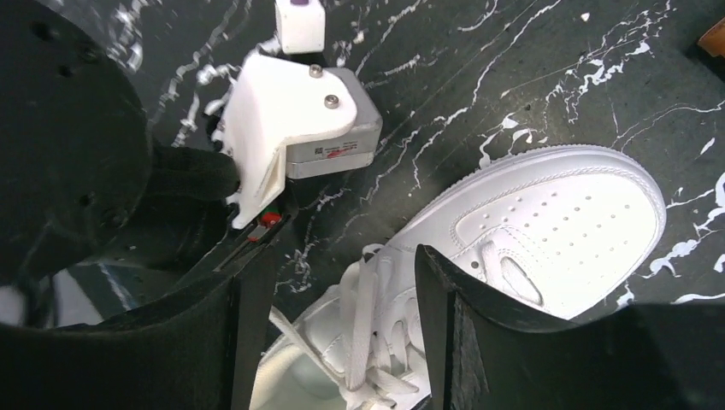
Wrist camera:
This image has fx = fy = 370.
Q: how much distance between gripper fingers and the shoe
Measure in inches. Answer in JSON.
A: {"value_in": 4.5}
